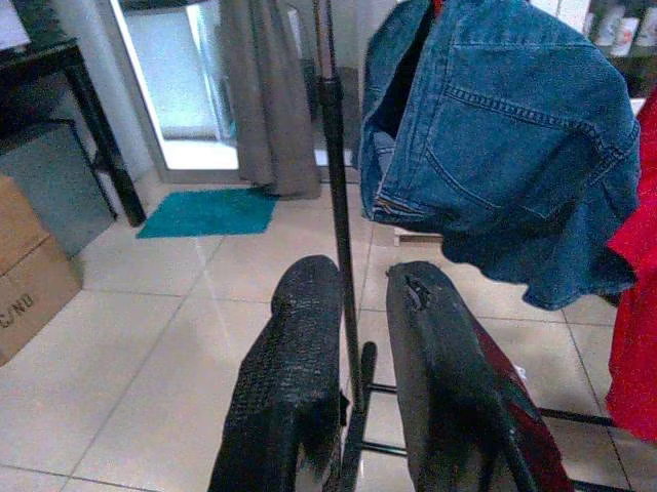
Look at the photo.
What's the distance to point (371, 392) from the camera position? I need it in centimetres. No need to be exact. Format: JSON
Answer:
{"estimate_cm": 98}
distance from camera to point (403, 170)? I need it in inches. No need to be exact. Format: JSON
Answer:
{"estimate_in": 18}
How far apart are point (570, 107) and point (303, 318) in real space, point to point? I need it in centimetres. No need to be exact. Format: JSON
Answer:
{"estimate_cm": 39}
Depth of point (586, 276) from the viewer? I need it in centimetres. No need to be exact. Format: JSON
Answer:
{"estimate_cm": 42}
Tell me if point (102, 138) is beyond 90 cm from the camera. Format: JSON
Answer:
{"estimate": true}
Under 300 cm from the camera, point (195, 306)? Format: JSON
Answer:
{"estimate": true}
